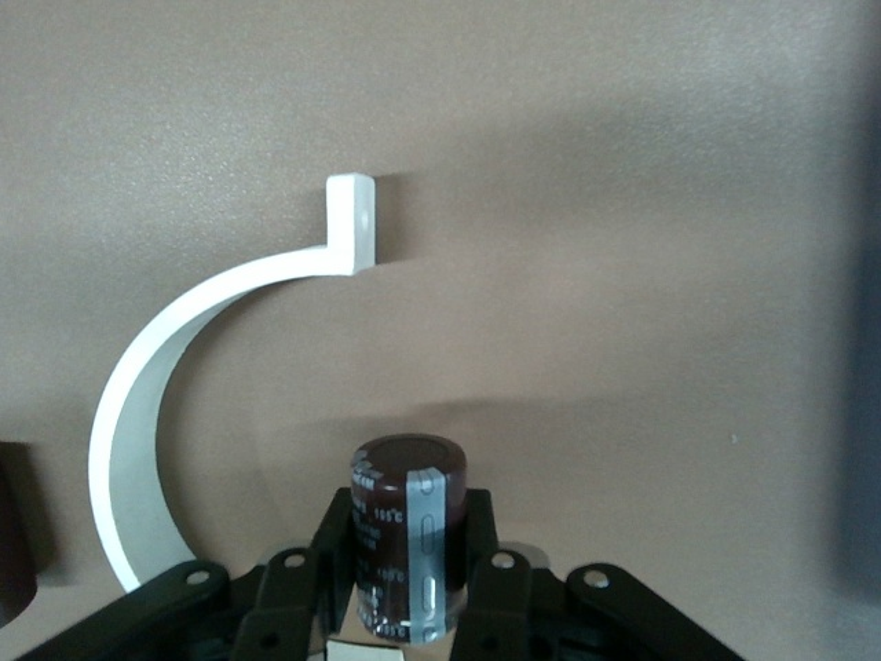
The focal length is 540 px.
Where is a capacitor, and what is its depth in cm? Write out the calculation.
Location: (408, 475)
Edge pixels: (357, 539), (464, 539)
Apparent span = 464 - 357 = 107 px
True span ≈ 2.7 cm
Distance = focal length · true span / apparent span = 540 · 2.7 / 107 = 13.6 cm
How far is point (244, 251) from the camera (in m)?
0.161
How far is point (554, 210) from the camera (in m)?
0.153
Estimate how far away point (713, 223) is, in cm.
15.2
